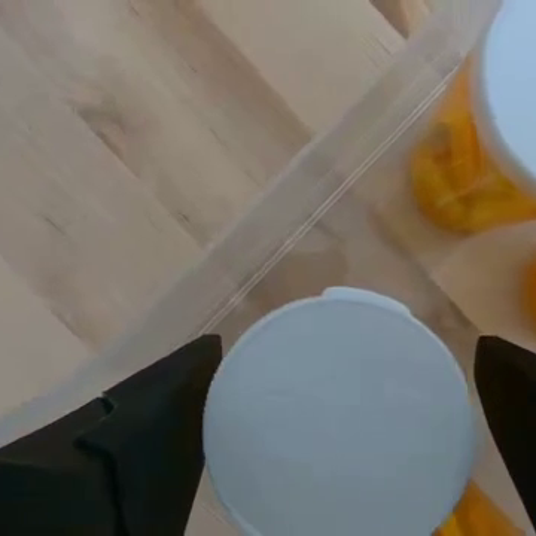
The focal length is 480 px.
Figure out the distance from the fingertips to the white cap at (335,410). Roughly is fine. Estimated at 3 centimeters.
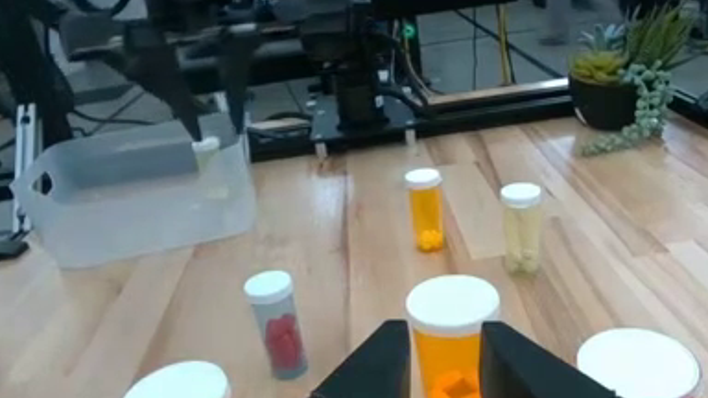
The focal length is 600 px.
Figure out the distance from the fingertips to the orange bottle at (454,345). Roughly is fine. Estimated at 17 centimeters.
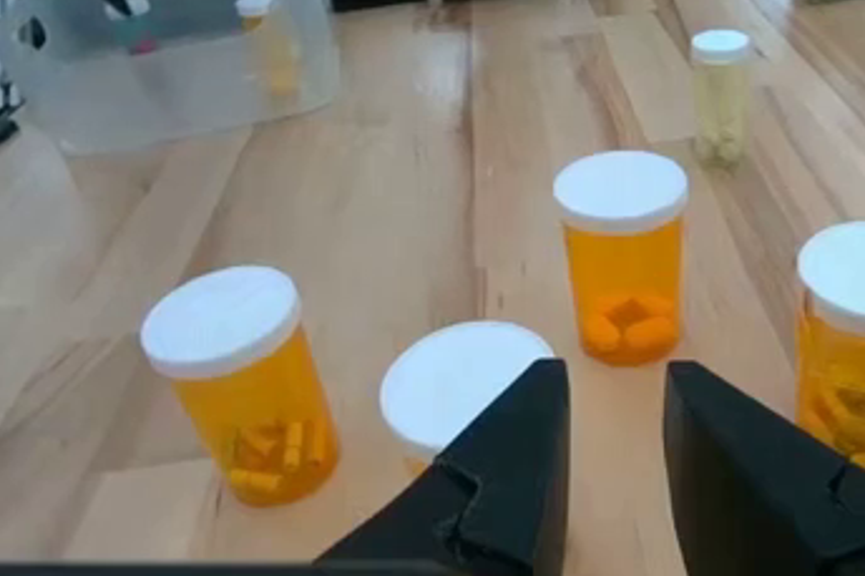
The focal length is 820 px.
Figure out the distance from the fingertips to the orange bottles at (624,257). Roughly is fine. Estimated at 16 centimeters.
